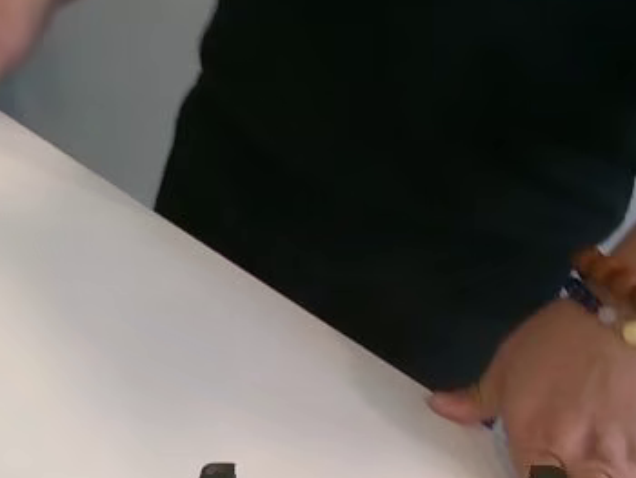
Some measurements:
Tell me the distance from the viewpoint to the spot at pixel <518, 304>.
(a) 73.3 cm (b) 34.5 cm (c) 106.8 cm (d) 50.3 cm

(d) 50.3 cm

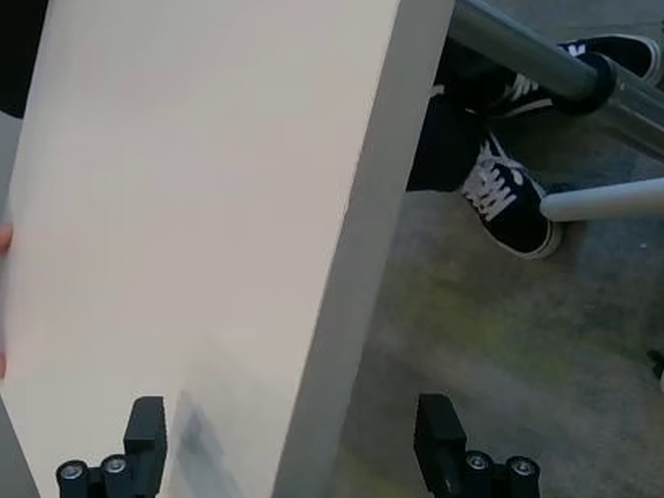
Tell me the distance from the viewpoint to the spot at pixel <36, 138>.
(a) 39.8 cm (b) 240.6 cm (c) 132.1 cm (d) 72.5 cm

(a) 39.8 cm

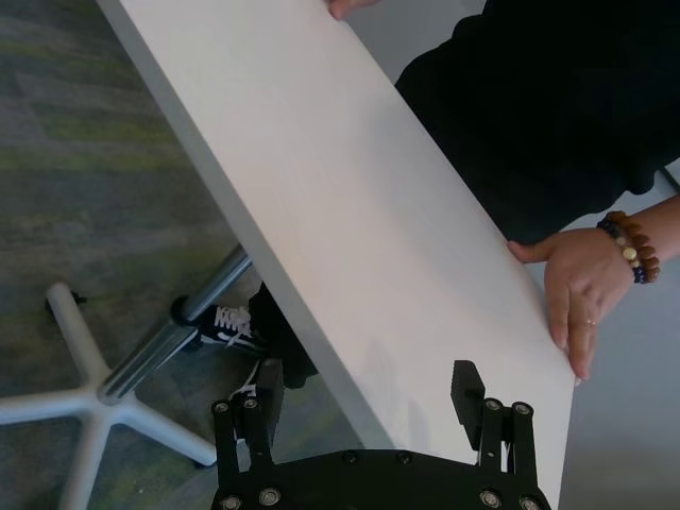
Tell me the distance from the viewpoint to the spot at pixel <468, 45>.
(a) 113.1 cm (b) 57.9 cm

(b) 57.9 cm

